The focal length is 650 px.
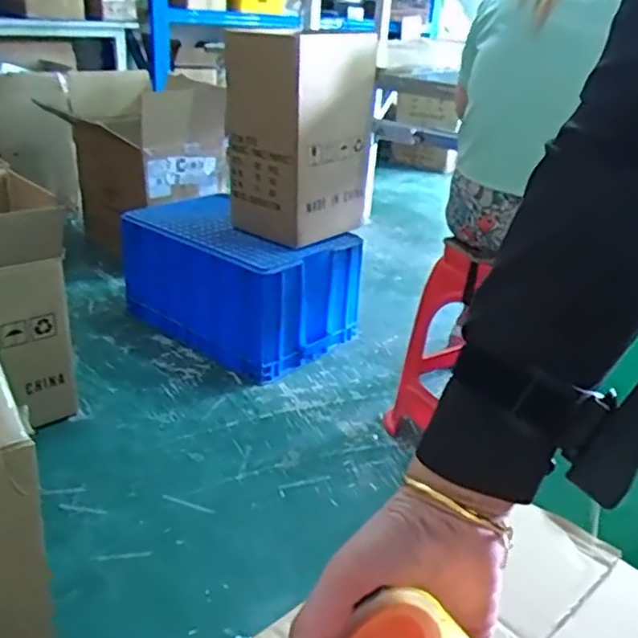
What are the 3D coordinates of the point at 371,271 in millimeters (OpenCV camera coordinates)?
(199, -177, 2445)

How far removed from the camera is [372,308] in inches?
81.66

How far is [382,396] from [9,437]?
3.850 feet

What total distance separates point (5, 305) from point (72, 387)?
27.2cm

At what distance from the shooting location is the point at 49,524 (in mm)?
1177

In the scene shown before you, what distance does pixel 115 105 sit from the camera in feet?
8.540

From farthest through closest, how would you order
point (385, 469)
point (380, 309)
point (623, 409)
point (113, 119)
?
point (113, 119) > point (380, 309) > point (385, 469) > point (623, 409)

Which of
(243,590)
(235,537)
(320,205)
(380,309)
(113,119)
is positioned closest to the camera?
(243,590)

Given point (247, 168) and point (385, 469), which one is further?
point (247, 168)

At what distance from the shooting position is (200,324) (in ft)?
5.841

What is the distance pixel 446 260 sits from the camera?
4.289 ft

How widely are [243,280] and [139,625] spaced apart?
0.885 m

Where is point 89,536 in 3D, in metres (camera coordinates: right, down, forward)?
(-0.409, 0.388, 1.155)

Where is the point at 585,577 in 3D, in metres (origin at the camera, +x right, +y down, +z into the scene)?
(0.195, 0.189, 0.475)

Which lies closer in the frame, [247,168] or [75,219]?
[247,168]

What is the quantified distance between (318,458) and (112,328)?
0.841m

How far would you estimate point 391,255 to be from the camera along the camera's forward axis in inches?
106.71

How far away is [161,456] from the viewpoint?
4.552 feet

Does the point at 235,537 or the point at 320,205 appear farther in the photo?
the point at 320,205

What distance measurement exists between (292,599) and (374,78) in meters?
1.286

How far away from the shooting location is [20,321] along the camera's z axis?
1319 millimetres

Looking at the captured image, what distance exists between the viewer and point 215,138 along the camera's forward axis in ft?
7.163

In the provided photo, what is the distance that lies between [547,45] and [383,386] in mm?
921
